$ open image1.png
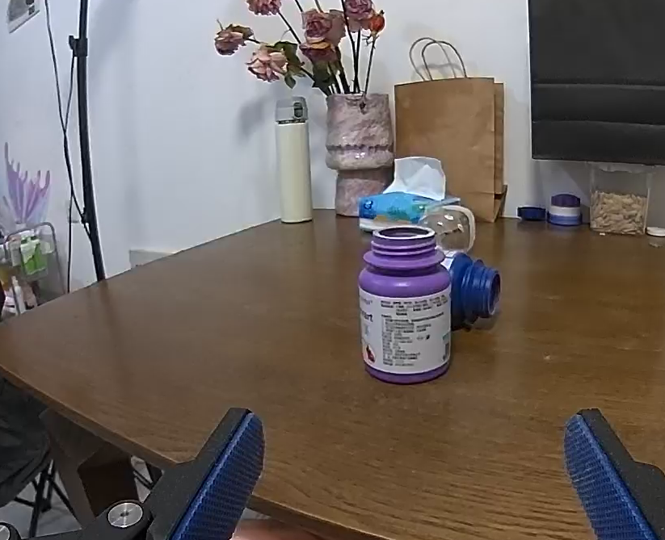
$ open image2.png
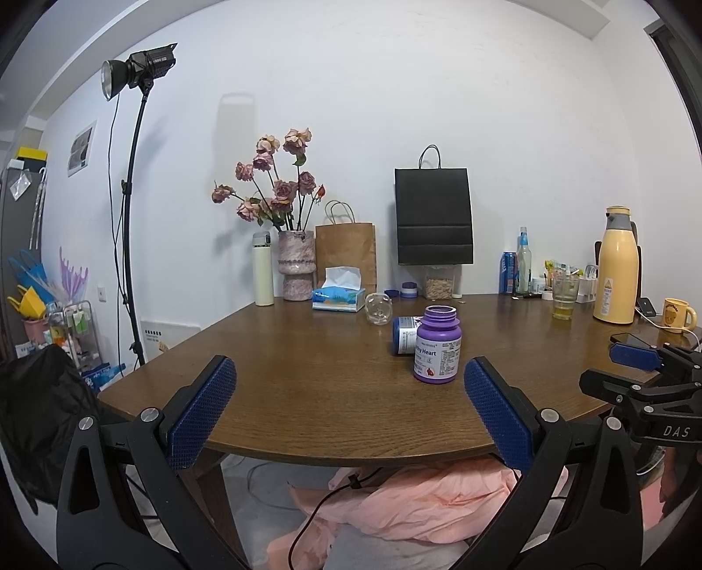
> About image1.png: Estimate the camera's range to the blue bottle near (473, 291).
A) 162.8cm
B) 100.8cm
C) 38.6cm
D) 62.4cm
C
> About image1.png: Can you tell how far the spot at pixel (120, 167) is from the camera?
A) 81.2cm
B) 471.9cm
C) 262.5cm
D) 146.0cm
D
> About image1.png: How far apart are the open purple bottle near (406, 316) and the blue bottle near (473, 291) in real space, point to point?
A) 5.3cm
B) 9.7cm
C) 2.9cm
B
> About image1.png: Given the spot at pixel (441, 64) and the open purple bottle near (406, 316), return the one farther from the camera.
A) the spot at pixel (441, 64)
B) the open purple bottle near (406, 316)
A
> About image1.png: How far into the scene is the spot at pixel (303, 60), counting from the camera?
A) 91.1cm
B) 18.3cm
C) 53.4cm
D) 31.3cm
A
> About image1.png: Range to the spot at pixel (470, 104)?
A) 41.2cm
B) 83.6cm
B
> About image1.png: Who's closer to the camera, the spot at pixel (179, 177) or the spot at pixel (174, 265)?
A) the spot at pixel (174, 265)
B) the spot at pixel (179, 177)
A
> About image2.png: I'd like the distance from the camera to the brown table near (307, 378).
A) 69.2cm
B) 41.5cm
B
